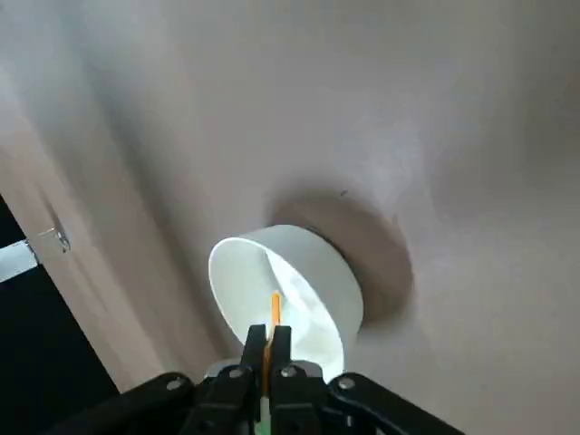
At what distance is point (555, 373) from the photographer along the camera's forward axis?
0.169m

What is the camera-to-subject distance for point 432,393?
0.750ft

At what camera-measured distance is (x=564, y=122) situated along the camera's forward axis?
0.126 metres

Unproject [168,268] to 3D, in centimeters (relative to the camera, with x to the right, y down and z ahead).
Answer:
(-15.2, 6.1, 43.2)

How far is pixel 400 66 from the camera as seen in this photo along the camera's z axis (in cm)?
15.4

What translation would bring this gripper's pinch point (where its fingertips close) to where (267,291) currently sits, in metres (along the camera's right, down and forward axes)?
(-0.010, 0.004, 0.128)

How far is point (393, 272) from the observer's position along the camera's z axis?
206 millimetres

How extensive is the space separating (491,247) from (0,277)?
837mm

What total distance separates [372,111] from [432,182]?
0.045 metres

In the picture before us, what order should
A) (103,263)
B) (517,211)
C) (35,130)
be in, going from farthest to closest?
(103,263) → (35,130) → (517,211)

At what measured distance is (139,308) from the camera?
599 mm

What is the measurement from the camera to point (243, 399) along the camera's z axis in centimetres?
9.5

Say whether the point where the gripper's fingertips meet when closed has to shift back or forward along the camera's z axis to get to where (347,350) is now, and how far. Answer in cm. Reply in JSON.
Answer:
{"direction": "forward", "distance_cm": 4.5}

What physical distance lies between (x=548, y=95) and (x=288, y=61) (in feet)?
0.399

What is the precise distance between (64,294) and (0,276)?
1.480ft

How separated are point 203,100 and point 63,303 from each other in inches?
46.61

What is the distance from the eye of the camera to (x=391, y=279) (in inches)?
8.24

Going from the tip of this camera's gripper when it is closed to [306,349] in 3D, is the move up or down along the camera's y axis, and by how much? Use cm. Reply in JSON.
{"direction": "down", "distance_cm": 4.0}

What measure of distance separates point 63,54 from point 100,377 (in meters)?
1.198

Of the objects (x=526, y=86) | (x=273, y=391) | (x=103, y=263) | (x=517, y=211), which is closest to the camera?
(x=273, y=391)

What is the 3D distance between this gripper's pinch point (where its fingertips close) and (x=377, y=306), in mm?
96

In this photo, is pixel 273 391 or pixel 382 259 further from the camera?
pixel 382 259

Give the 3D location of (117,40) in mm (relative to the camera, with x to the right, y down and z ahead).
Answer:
(-145, -149, 289)

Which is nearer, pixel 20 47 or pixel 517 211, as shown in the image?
pixel 517 211

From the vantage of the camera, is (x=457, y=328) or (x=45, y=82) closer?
(x=457, y=328)

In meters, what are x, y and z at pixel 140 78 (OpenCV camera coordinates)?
(-0.127, -0.118, 0.292)

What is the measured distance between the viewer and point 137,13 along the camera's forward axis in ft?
0.845
